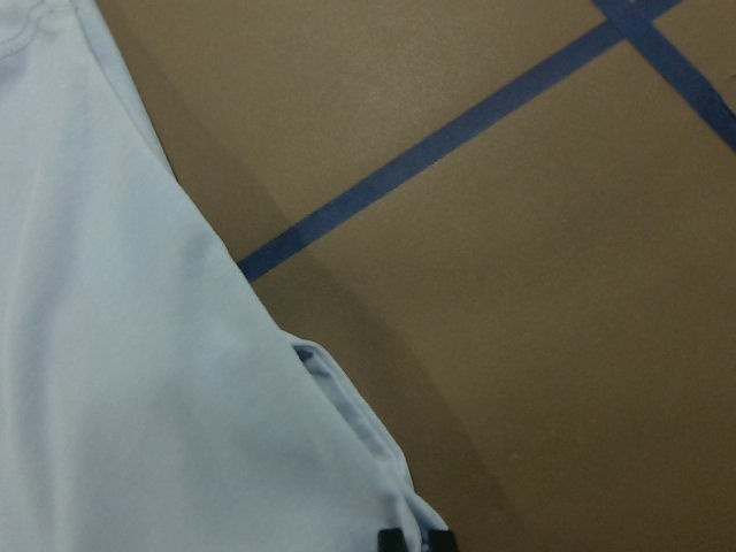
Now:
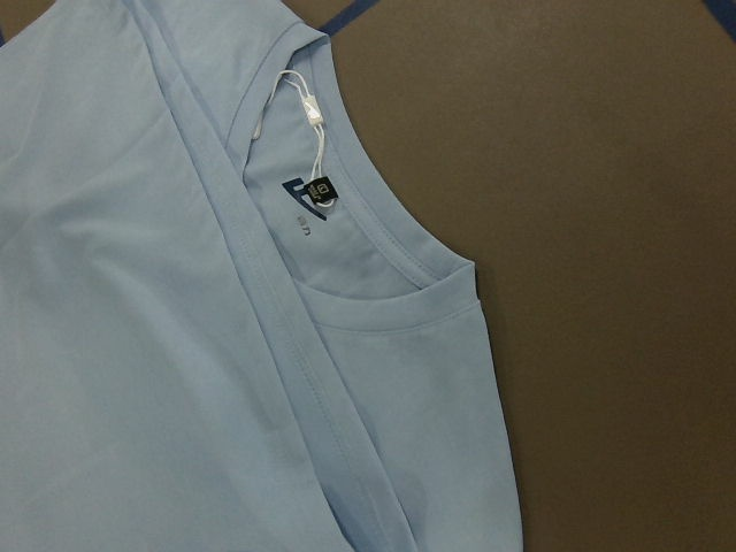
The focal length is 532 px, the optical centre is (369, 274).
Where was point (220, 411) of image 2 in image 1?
out of view
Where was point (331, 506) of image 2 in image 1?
out of view
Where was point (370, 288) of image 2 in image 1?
out of view
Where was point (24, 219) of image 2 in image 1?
out of view
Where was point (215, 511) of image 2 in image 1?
out of view
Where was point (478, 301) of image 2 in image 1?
out of view
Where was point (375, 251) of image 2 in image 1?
out of view
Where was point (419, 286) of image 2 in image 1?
out of view
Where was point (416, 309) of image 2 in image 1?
out of view
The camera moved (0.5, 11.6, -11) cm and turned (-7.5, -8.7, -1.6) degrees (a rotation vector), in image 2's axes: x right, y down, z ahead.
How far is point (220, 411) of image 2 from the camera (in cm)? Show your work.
In image 1: out of view, so can't triangulate
Depth ≈ 30.7 cm
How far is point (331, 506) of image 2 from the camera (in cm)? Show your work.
In image 1: out of view, so can't triangulate
Depth ≈ 27.6 cm
